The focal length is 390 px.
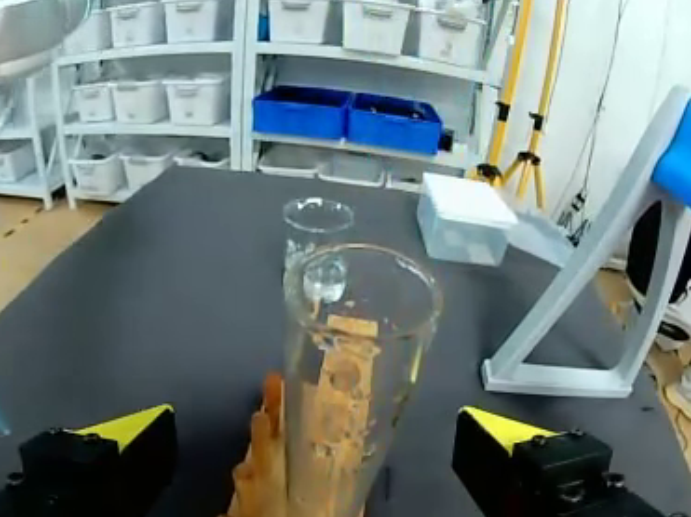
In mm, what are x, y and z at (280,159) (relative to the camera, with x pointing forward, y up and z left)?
(2040, 536, 344)

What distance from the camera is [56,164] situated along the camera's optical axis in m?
2.089

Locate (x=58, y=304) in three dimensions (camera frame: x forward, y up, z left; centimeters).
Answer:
(31.6, -4.3, 28.6)

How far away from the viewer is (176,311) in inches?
13.32

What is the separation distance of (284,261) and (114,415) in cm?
24.8

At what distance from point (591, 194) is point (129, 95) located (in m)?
2.812

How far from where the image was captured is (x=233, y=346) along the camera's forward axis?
31.1 cm

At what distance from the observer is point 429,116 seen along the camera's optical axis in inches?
75.41

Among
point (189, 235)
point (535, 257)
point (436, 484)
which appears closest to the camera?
point (436, 484)

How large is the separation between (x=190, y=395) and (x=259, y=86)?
187.4cm

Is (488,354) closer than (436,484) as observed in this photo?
No

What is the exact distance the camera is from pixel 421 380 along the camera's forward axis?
30.5cm

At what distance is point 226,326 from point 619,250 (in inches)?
111.51

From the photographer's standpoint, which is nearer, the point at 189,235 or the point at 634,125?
the point at 189,235

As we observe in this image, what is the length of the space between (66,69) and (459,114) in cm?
248.3

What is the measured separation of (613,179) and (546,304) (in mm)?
2568

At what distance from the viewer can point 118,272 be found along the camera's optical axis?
0.373 m

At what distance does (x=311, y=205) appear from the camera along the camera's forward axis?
375 millimetres

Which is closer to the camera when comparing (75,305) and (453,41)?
(75,305)

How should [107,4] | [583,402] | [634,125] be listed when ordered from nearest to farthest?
[583,402] < [107,4] < [634,125]

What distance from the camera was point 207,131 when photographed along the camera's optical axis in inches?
69.46

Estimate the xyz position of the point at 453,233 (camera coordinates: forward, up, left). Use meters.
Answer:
(0.452, 0.030, -0.127)

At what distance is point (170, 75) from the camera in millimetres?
1922
